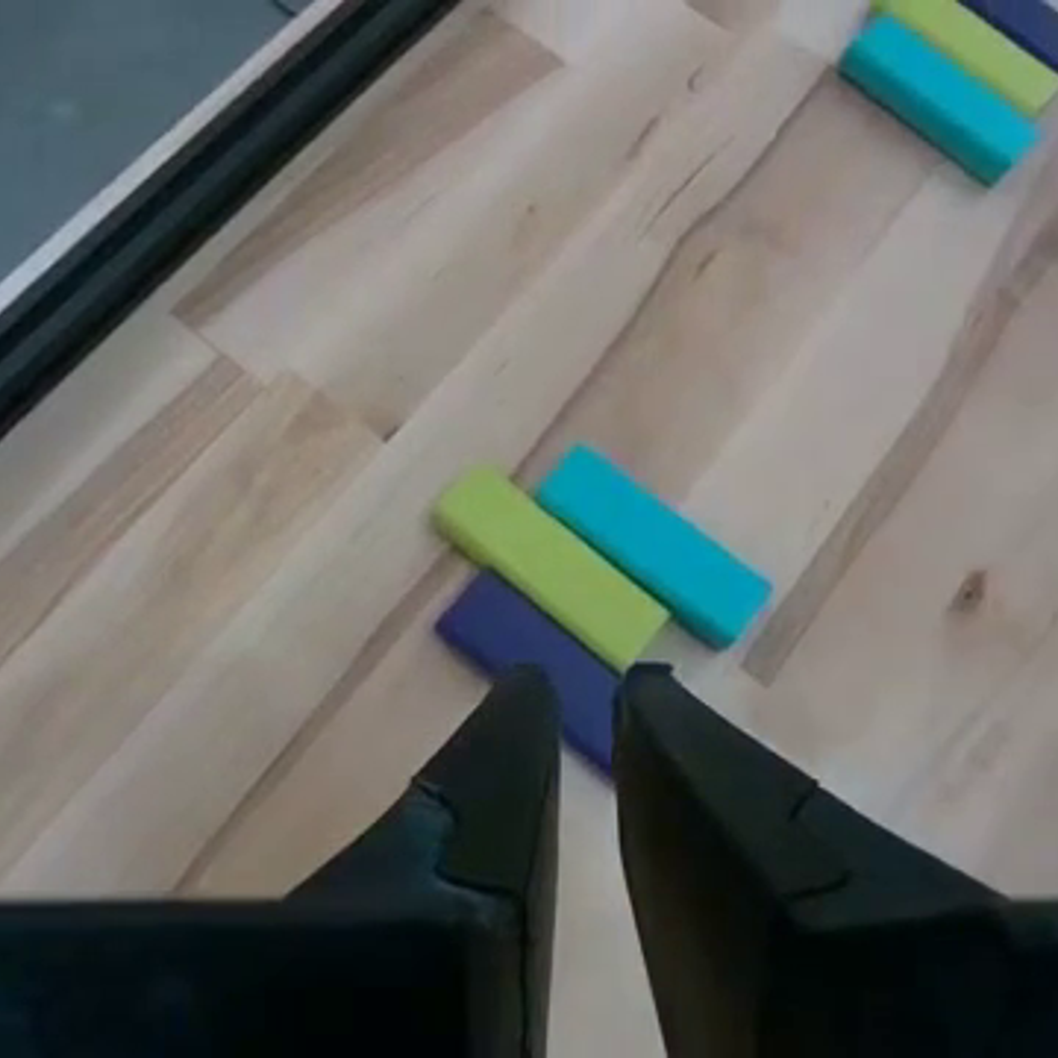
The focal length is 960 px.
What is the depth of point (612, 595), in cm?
28.7
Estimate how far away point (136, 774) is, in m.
0.28
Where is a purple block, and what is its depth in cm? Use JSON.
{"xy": [498, 630], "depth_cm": 28.3}
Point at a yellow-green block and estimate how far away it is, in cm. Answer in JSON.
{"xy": [489, 515], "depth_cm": 29.3}
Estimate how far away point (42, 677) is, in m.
0.28
